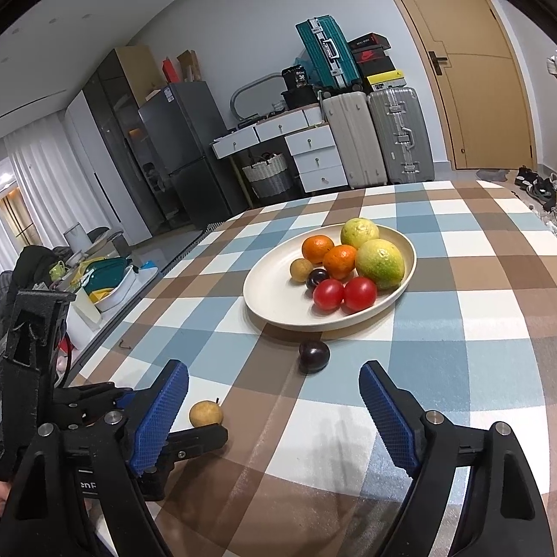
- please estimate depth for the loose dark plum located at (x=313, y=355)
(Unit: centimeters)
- Approx. 20.4 cm.
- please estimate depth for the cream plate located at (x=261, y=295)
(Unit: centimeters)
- Approx. 31.4 cm.
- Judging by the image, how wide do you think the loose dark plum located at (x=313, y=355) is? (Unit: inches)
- Approx. 1.0 in.
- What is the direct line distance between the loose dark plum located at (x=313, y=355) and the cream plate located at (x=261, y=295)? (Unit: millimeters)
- Approx. 129 mm.
